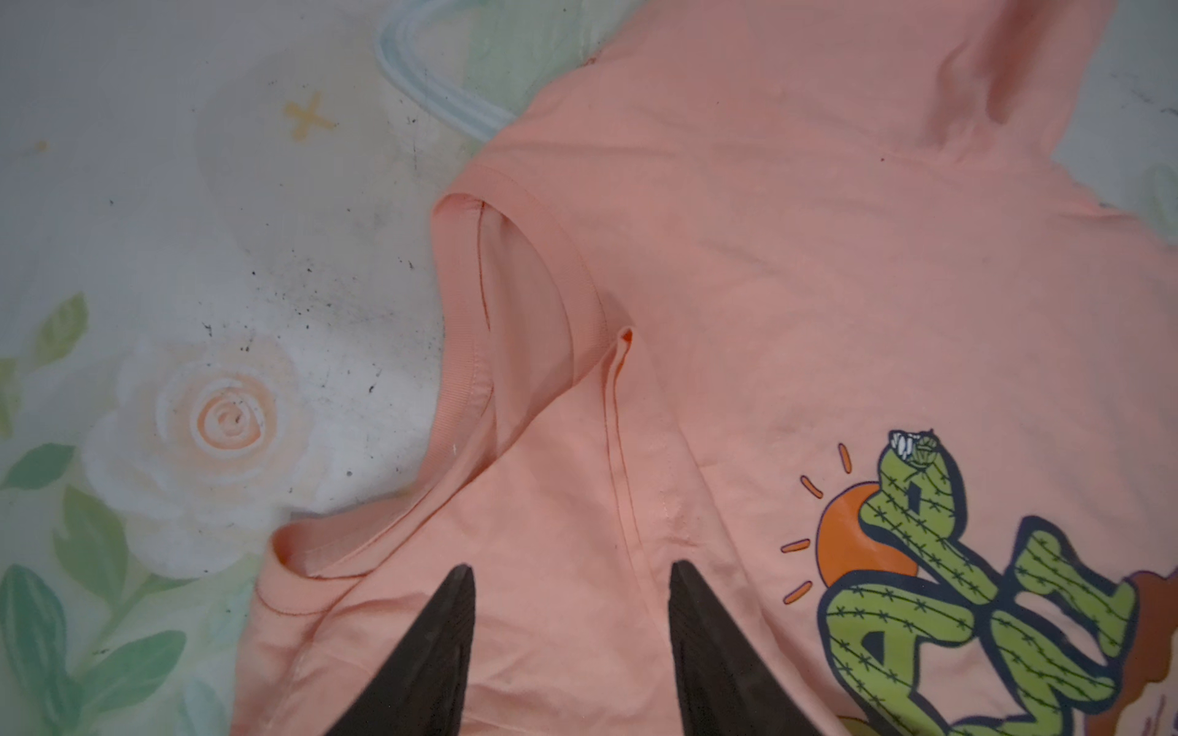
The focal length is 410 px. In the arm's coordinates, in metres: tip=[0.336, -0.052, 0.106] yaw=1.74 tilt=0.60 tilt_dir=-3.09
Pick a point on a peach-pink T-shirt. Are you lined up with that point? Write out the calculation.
Peach-pink T-shirt: pixel (812, 338)
Spot straight below the gripper: (552, 505)
Error right in the image ≈ 0.126 m
Error up in the image ≈ 0.072 m
Image right, in the arm's axes = (cos(yaw), sin(yaw)) = (cos(1.74), sin(1.74)) = (-0.168, 0.986)
Image up, in the arm's axes = (-sin(yaw), cos(yaw)) = (-0.986, -0.168)
Move = error right * image right + error up * image up = 0.126 * (-0.168, 0.986) + 0.072 * (-0.986, -0.168) = (-0.092, 0.112) m
New position = tip + move = (0.336, -0.052) + (-0.092, 0.112) = (0.244, 0.060) m
Length of the move = sqrt((-0.092)^2 + 0.112^2) = 0.145 m
Lined up (within 0.02 m)? 0.145 >= 0.02, so no
